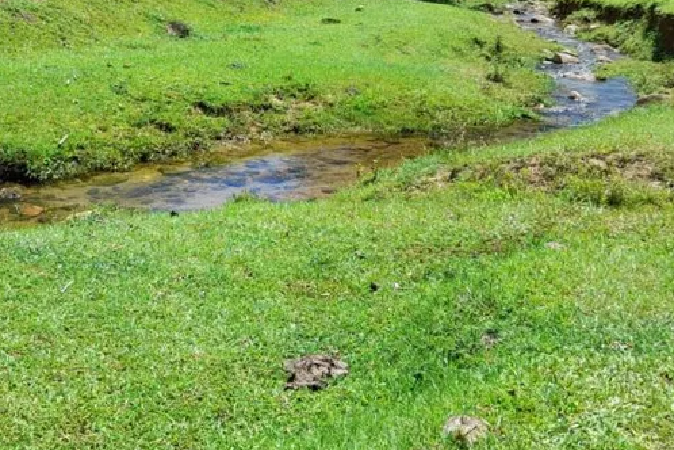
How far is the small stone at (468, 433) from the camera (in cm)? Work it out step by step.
Edges: (442, 430), (488, 430)
Real size ≈ 38.6 cm
Apparent size = 488 − 442 = 46 px
Focal length ≈ 820 px
Depth = focal length × real size ÷ apparent size = 820 × 38.6 ÷ 46 = 688.1 cm
